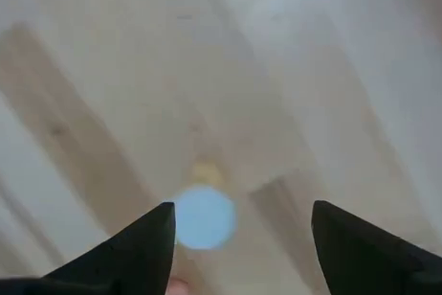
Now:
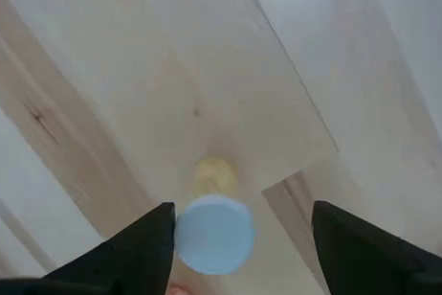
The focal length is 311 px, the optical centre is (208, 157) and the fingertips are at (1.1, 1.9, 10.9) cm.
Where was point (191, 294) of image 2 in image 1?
[189, 285]
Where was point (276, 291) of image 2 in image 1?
[262, 280]
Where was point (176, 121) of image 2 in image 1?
[175, 133]
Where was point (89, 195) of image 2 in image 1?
[99, 197]
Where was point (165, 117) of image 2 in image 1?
[166, 130]
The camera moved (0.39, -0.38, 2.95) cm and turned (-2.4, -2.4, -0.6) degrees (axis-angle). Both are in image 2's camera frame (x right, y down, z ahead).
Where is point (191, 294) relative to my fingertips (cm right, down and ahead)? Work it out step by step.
In image 1: (189, 285)
Lens distortion: small
With the camera's turn undone = (189, 285) rotated by (2.4, 2.4, 0.6) degrees = (201, 270)
Parallax in y = 270 - 294 = -24 px
Pixels from centre = 270 - 157 = 113 px
Depth = (focal length * move down - pixels from centre * move ahead) / parallax = (311 * (-0.38) - 113 * 2.95) / (-24) = (-118.18 - 333.35) / (-24) = -451.53 / (-24) = 18.8 cm
Right of the camera = (x - centre x) * depth / focal length = (191 - 208) * 18.8 / 311 = -1.0 cm
Down from the camera = (y - centre y) * depth / focal length = (294 - 157) * 18.8 / 311 = 8.3 cm
From the fingertips = (right, down, depth) - fingertips = (-1.0, 8.3, 18.8) - (1.1, 1.9, 10.9) = (-2.1, 6.4, 7.9) cm
If I closed now, would that point be between the fingertips? no
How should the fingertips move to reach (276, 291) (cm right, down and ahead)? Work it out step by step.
In image 1: (262, 280)
Lens distortion: small
With the camera's turn undone = (262, 280) rotated by (2.4, 2.4, 0.6) degrees = (273, 267)
Parallax in y = 267 - 291 = -24 px
Pixels from centre = 267 - 157 = 110 px
Depth = (focal length * move down - pixels from centre * move ahead) / parallax = (311 * (-0.38) - 110 * 2.95) / (-24) = (-118.18 - 324.5) / (-24) = -442.68 / (-24) = 18.4 cm
Right of the camera = (x - centre x) * depth / focal length = (276 - 208) * 18.4 / 311 = 4.0 cm
Down from the camera = (y - centre y) * depth / focal length = (291 - 157) * 18.4 / 311 = 7.9 cm
From the fingertips = (right, down, depth) - fingertips = (4.0, 7.9, 18.4) - (1.1, 1.9, 10.9) = (2.9, 6.0, 7.5) cm
If I closed now, would that point be between the fingertips? no
